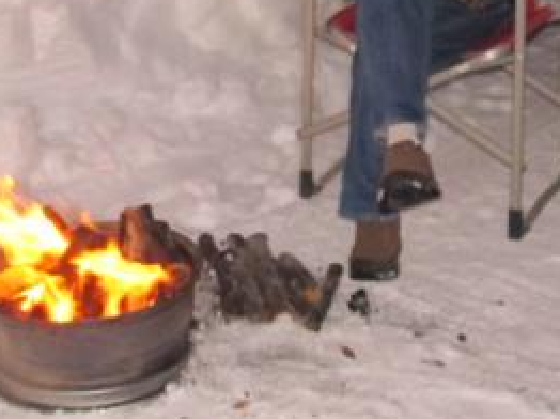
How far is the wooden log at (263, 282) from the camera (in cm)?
366.0
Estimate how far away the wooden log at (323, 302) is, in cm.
365.8
